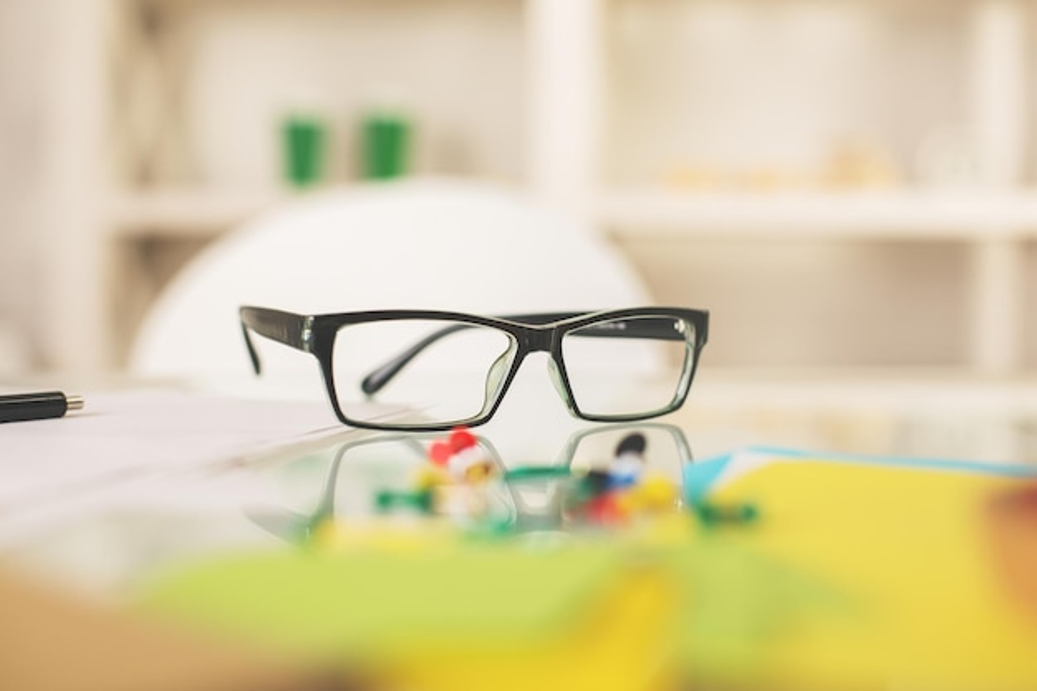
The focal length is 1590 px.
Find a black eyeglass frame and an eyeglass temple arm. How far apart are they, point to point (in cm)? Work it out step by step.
Black eyeglass frame: at (514, 325), depth ≈ 49.1 cm
Eyeglass temple arm: at (535, 318), depth ≈ 59.8 cm
Difference in the image plane ≈ 0.9 cm
Depth difference = 59.8 - 49.1 = 10.7 cm
Straight-line distance = sqrt(difference in the image plane^2 + depth difference^2) = sqrt(0.9^2 + 10.7^2) = 10.7 cm
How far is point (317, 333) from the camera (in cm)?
48.4
